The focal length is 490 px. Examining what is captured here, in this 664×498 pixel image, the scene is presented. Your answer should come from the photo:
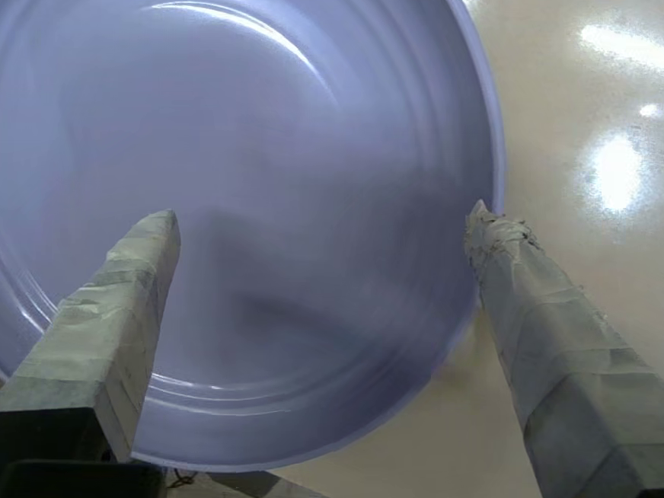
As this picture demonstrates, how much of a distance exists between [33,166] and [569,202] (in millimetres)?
187

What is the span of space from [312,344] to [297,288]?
0.021 m

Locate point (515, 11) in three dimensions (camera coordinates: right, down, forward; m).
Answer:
(0.053, -0.069, 0.147)

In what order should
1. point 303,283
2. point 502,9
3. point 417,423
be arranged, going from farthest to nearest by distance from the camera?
point 417,423 → point 303,283 → point 502,9

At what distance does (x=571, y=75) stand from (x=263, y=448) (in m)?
0.152

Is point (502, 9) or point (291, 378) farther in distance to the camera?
point (291, 378)

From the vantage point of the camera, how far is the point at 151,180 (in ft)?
0.561

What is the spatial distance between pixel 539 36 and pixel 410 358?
103mm

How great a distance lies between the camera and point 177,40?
15.2 cm

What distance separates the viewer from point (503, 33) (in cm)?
14.9

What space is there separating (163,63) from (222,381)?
113 mm

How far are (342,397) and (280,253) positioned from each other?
54 millimetres

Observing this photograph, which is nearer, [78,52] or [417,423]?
[78,52]

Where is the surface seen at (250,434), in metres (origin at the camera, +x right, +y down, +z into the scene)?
(-0.029, 0.065, 0.169)

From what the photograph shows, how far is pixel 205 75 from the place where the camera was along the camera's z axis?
15.6 cm

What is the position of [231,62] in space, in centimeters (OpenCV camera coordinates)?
(-3.2, -5.9, 15.3)

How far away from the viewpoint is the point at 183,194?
17.1 cm

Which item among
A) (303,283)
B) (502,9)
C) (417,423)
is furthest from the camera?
(417,423)

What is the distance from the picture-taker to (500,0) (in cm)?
14.6

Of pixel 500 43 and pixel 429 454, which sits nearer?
pixel 500 43

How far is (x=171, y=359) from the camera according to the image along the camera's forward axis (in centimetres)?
18.0

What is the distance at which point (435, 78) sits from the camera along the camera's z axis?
5.70 inches

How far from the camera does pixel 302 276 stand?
6.68 inches
